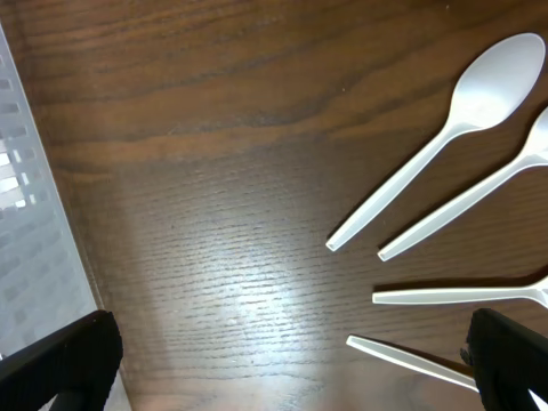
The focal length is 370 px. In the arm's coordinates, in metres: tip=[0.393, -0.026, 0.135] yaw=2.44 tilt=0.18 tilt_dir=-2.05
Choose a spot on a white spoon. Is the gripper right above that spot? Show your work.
White spoon: pixel (497, 81)
Going straight down, the gripper lands at: (296, 200)
Error right in the image ≈ 0.110 m
Error up in the image ≈ 0.072 m
Image right, in the arm's axes = (cos(yaw), sin(yaw)) = (cos(2.44), sin(2.44)) = (-0.764, 0.645)
Image up, in the arm's axes = (-sin(yaw), cos(yaw)) = (-0.645, -0.764)
Move = error right × image right + error up × image up = 0.110 × (-0.764, 0.645) + 0.072 × (-0.645, -0.764) = (-0.130, 0.016) m
New position = tip + move = (0.393, -0.026) + (-0.130, 0.016) = (0.263, -0.010) m
Length of the move = √((-0.130)² + 0.016²) = 0.131 m
Lined up (within 0.02 m)? 0.131 ≥ 0.02, so no
